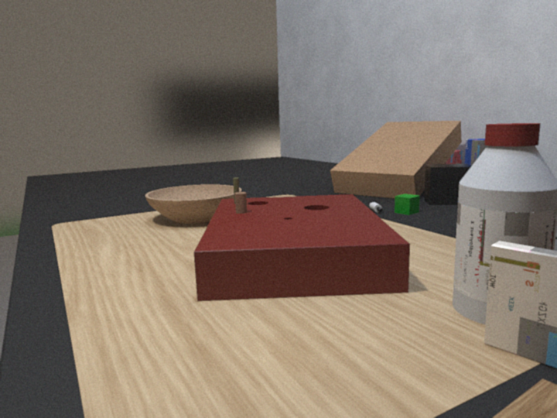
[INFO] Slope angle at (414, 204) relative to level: 90°
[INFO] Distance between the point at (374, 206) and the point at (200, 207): 24.0 centimeters
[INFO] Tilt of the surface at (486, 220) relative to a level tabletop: 90°
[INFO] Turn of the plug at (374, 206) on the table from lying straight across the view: 83°
